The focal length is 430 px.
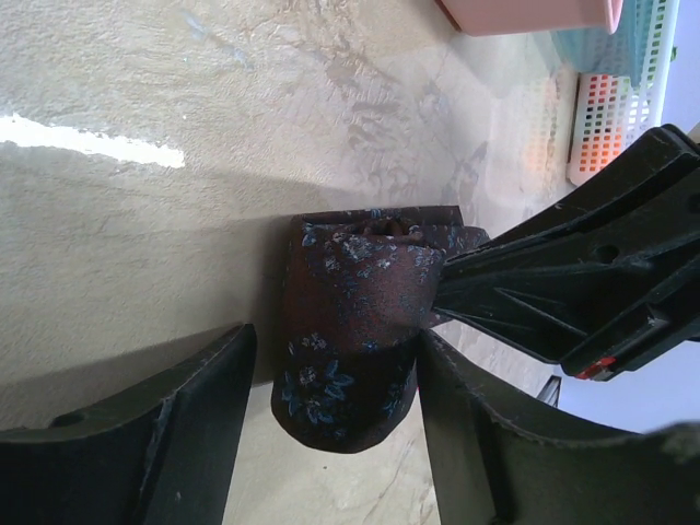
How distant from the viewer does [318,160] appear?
173 mm

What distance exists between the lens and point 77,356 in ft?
0.35

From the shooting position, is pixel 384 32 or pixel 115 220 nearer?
pixel 115 220

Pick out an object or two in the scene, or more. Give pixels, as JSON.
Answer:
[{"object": "tie", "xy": [348, 328]}]

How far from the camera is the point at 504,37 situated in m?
0.34

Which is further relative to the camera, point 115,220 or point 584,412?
point 584,412

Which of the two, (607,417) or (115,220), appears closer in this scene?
(115,220)

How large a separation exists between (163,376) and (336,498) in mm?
158

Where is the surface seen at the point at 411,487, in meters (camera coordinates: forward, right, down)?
(0.300, 0.039, 0.157)

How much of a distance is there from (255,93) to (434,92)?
141mm

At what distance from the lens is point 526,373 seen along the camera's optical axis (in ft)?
1.95

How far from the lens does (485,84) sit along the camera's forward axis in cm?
31.4

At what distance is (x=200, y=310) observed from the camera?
5.34 inches

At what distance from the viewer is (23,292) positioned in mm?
96

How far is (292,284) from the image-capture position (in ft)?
0.47

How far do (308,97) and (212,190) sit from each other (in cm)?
5.7

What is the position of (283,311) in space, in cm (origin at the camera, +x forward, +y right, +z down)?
(14.7, -2.5, 1.6)

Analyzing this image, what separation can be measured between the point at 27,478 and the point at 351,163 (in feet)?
0.54
